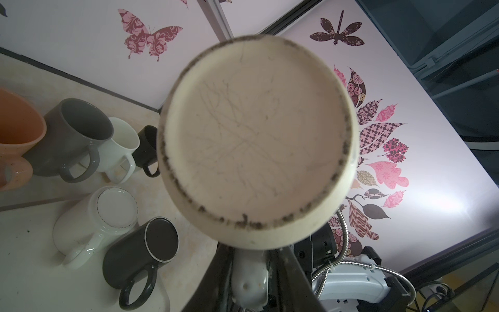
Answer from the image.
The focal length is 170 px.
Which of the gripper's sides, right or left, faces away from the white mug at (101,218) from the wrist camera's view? right
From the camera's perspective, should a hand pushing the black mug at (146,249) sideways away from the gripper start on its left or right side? right
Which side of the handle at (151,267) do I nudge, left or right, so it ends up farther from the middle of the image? right
